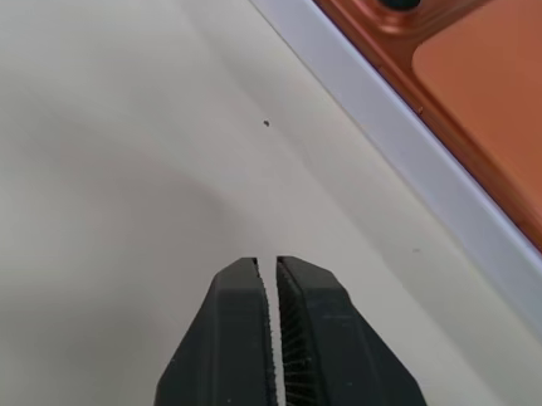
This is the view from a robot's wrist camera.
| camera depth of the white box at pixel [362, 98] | 146 mm |
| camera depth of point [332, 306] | 73 mm |
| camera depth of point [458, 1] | 147 mm |
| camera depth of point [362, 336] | 69 mm |
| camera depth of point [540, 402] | 135 mm |
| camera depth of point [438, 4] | 145 mm |
